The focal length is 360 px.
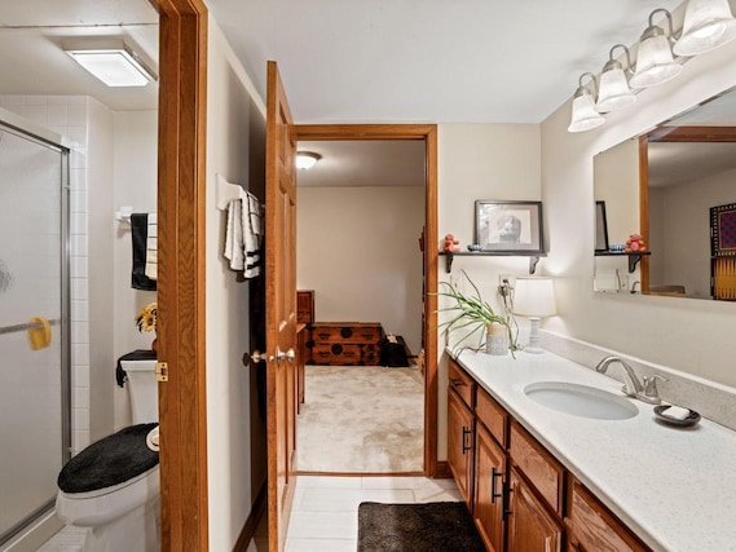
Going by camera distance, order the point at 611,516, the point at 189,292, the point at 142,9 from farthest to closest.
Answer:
the point at 142,9, the point at 189,292, the point at 611,516

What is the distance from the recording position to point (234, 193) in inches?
57.3

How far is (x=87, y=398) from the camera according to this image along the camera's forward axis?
6.76ft

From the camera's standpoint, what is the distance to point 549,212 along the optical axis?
87.7 inches

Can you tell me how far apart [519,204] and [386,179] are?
2.63 m

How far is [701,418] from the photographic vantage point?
1.17 meters

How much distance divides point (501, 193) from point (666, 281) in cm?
112

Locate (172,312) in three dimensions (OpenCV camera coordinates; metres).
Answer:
(-0.64, 0.12, 1.18)

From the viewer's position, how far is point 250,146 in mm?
1899

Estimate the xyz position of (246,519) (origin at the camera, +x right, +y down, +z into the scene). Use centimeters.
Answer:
(-59, 118, 175)

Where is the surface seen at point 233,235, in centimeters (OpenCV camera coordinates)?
(-55, -16, 148)

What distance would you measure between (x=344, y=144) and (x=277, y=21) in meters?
1.97

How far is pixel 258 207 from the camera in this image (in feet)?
5.60

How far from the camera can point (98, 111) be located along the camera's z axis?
211 cm

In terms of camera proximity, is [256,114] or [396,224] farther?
[396,224]

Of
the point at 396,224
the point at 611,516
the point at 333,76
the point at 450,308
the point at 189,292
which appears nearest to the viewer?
the point at 611,516

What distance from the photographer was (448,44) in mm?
1505

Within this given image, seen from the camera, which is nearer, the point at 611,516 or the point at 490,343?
the point at 611,516

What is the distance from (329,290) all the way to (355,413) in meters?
2.27

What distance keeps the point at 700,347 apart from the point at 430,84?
1.56 m

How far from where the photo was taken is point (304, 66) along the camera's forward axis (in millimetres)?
1674

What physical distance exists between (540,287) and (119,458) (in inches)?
88.1

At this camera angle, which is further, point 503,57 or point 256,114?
point 256,114
